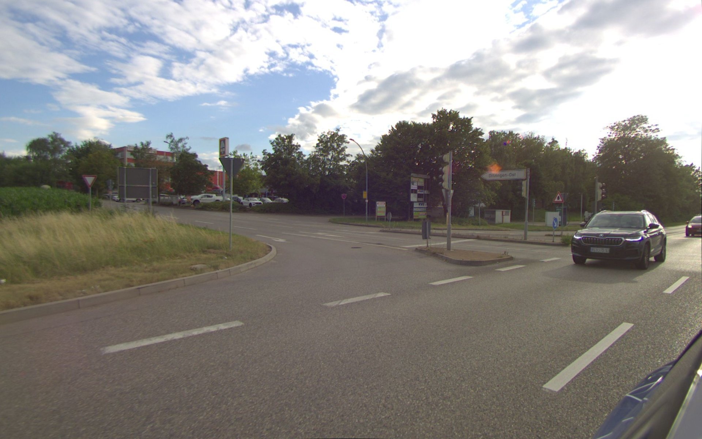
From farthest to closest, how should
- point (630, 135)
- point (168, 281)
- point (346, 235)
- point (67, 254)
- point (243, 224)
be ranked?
point (630, 135) > point (243, 224) > point (346, 235) > point (67, 254) > point (168, 281)

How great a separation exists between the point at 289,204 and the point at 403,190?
18.5 m

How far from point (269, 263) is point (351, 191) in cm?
4555

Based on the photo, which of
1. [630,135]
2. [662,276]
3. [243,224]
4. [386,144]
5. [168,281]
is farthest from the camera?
[630,135]

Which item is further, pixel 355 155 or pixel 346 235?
pixel 355 155

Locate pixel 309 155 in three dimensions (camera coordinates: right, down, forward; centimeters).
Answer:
(-552, -861, 5439)

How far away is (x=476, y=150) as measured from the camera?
42279mm

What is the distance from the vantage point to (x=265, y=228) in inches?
1078

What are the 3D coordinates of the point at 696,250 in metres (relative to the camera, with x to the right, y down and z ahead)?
(14.46, 1.41, 14.99)

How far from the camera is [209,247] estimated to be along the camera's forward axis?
11.9 m

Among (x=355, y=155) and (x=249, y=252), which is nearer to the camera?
(x=249, y=252)

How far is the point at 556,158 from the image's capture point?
6836 cm

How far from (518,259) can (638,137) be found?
2346 inches

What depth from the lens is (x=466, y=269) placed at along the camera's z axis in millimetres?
10015

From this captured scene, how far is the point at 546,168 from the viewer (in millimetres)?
63365

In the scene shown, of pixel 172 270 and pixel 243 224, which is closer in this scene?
pixel 172 270

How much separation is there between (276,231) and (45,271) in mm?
17640

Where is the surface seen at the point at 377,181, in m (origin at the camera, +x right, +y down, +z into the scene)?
(3.58, -3.77, 41.92)

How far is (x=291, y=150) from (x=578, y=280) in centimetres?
4733

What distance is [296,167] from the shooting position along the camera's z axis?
50.8 m

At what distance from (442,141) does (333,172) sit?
18.1 m

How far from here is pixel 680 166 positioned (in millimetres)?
62958

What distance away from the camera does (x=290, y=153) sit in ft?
170
